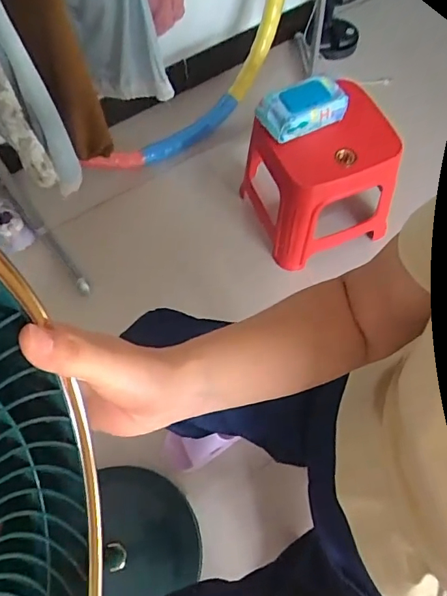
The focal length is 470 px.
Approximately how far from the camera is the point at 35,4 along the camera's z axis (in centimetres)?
72.6

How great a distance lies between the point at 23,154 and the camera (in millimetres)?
780

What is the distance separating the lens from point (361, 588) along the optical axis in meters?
0.49

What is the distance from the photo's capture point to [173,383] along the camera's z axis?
28.5cm

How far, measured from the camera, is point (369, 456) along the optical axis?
44.1cm

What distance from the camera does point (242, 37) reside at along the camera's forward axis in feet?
4.64

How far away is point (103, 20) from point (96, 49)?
0.07 meters

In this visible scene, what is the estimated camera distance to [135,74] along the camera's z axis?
0.86 m

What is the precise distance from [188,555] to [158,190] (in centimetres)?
90.6

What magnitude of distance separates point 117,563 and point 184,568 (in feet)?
0.72

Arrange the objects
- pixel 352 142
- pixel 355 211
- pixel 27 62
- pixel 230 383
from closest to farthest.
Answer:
pixel 230 383 < pixel 27 62 < pixel 352 142 < pixel 355 211

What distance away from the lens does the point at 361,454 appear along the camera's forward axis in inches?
17.58

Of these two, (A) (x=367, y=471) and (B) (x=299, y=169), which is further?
(B) (x=299, y=169)

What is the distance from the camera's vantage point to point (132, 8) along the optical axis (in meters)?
0.81

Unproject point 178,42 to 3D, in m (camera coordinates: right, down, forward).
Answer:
(-0.118, -0.678, 1.250)

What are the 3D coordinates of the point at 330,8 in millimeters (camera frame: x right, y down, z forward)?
(298, -809, 1318)

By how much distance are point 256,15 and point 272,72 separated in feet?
0.53

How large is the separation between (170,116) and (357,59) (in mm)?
644

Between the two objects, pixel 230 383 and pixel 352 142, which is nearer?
pixel 230 383

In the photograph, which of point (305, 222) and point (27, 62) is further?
point (305, 222)

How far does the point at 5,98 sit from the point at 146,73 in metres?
0.28

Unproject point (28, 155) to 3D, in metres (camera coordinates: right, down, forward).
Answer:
(-0.325, -0.238, 0.788)

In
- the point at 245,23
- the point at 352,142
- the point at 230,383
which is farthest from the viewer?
the point at 245,23
